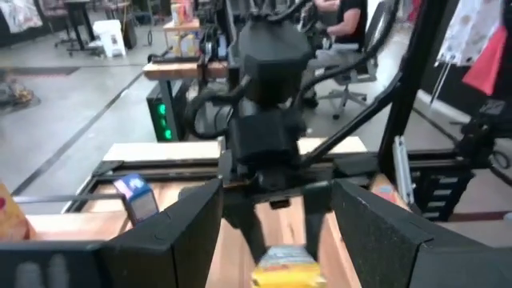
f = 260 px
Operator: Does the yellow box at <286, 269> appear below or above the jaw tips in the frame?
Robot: The yellow box at <286, 269> appears below the jaw tips in the frame.
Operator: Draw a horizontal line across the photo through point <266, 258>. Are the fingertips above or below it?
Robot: In the photo, the fingertips are above point <266, 258>.
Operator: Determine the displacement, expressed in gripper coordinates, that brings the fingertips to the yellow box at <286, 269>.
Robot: Shift 0.7 cm to the right, 6.8 cm down and 2.5 cm forward.
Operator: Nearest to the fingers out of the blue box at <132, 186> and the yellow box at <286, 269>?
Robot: The yellow box is the nearer one.
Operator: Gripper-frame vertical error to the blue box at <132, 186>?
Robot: The up/down offset of the blue box at <132, 186> from the tool axis, in the tool frame, is 16.9 cm down.
